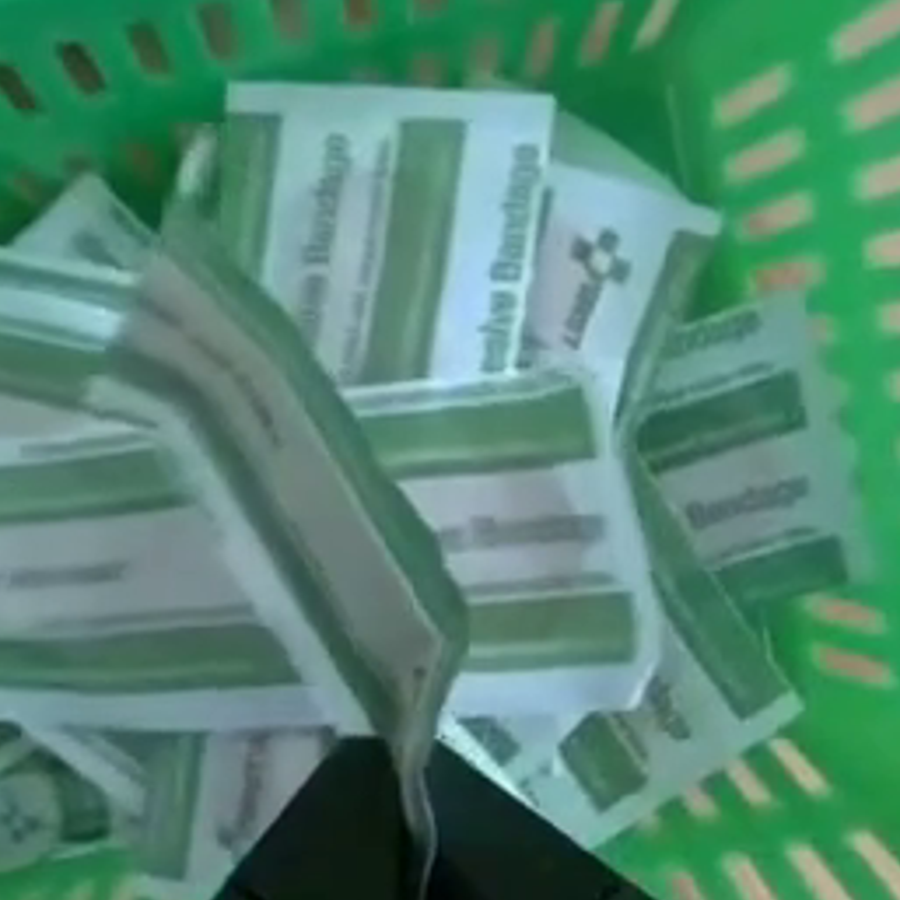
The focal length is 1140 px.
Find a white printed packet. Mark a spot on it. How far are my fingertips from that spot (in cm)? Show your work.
Where the fingertips would meet: pixel (404, 773), depth ≈ 10.9 cm
White printed packet: pixel (379, 176), depth ≈ 11.2 cm
Ahead = object depth - fingertip depth = 11.2 - 10.9 = 0.3 cm
Right of the fingertips ≈ -0.2 cm
Down from the fingertips ≈ -5.9 cm
Straight-line distance = sqrt(ahead^2 + right^2 + down^2) = sqrt(0.3^2 + (-0.2)^2 + (-5.9)^2) = 5.9 cm
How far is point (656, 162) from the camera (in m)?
0.140
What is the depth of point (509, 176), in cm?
11.1
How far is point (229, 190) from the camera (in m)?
0.114
